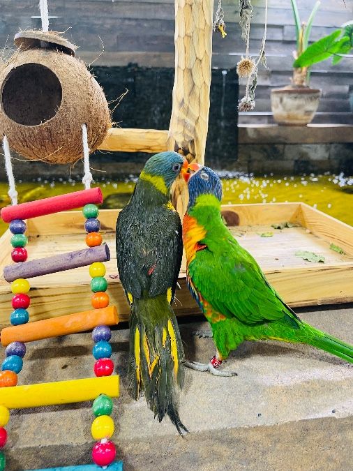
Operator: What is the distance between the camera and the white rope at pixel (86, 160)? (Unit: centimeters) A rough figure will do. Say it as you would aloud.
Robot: Fifty centimetres.
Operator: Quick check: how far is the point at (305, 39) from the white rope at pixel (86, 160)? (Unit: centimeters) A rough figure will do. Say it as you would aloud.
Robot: Thirty-nine centimetres.
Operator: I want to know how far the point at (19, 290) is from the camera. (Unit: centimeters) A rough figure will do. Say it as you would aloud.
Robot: Forty-seven centimetres.
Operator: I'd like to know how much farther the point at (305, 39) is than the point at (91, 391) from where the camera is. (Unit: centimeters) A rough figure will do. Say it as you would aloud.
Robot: Thirty centimetres.
